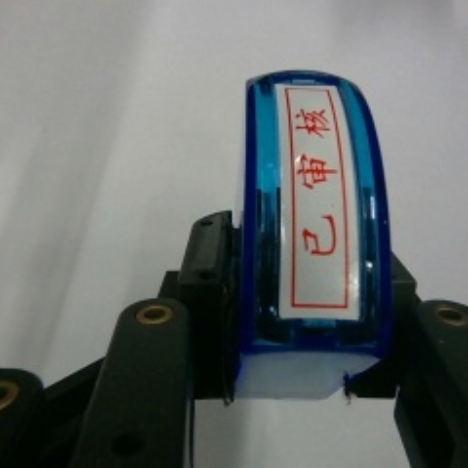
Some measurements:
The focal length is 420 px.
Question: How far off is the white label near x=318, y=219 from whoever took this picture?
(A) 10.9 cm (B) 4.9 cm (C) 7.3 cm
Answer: C

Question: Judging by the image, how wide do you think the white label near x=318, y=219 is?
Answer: 1.3 cm

